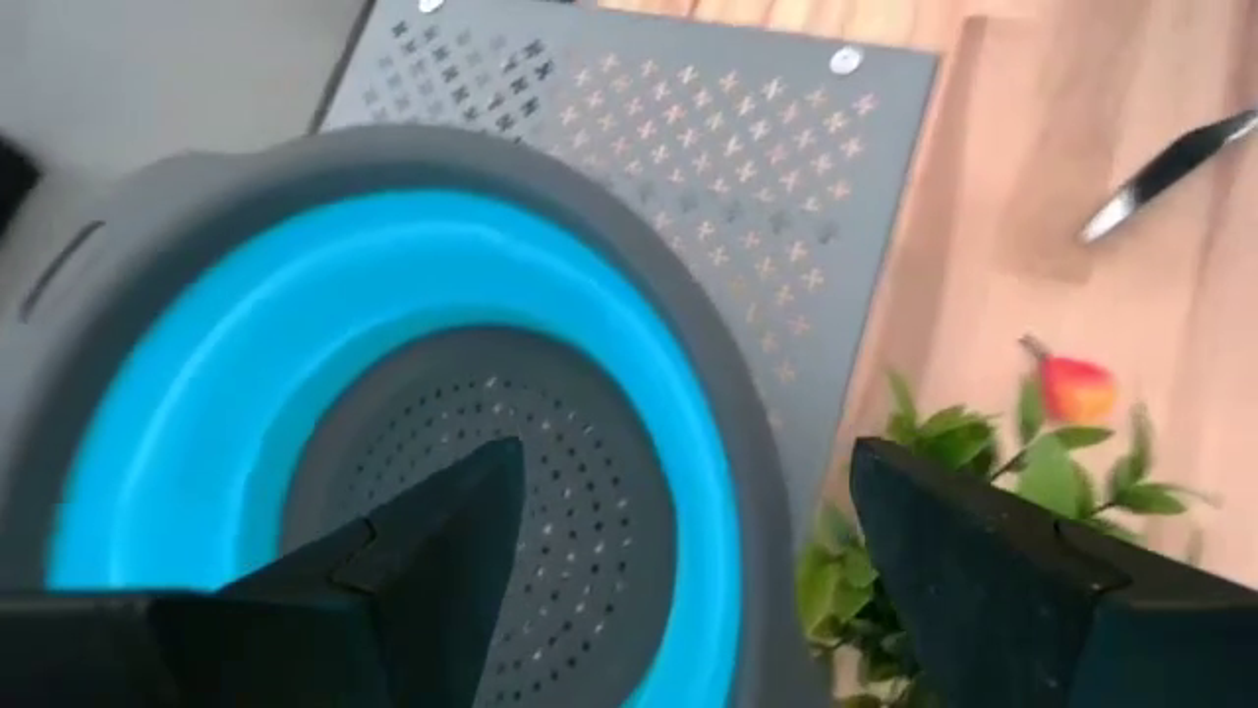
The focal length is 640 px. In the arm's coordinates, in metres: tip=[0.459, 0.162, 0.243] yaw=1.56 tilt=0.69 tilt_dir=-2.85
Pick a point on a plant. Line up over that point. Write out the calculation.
Plant: at (850, 616)
Where the gripper would land: (767, 529)
Gap right in the image ≈ 0.030 m
Gap up in the image ≈ -0.034 m
Image right, in the arm's axes = (cos(yaw), sin(yaw)) = (cos(1.56), sin(1.56)) = (0.011, 1.000)
Image up, in the arm's axes = (-sin(yaw), cos(yaw)) = (-1.000, 0.011)
Move = gap right × image right + gap up × image up = 0.030 × (0.011, 1.000) + (-0.034) × (-1.000, 0.011) = (0.034, 0.030) m
Goal = tip + move = (0.459, 0.162) + (0.034, 0.030) = (0.493, 0.192) m
Length of the move = √(0.034² + 0.030²) = 0.045 m
Already lined up (within 0.02 m)? 0.045 ≥ 0.02, so no
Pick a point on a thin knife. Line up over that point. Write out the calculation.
Thin knife: at (1203, 140)
Where the gripper would land: (767, 529)
Gap right in the image ≈ 0.230 m
Gap up in the image ≈ 0.185 m
Image right, in the arm's axes = (cos(yaw), sin(yaw)) = (cos(1.56), sin(1.56)) = (0.011, 1.000)
Image up, in the arm's axes = (-sin(yaw), cos(yaw)) = (-1.000, 0.011)
Move = gap right × image right + gap up × image up = 0.230 × (0.011, 1.000) + 0.185 × (-1.000, 0.011) = (-0.182, 0.232) m
Goal = tip + move = (0.459, 0.162) + (-0.182, 0.232) = (0.277, 0.394) m
Length of the move = √((-0.182)² + 0.232²) = 0.295 m
Already lined up (within 0.02 m)? 0.295 ≥ 0.02, so no
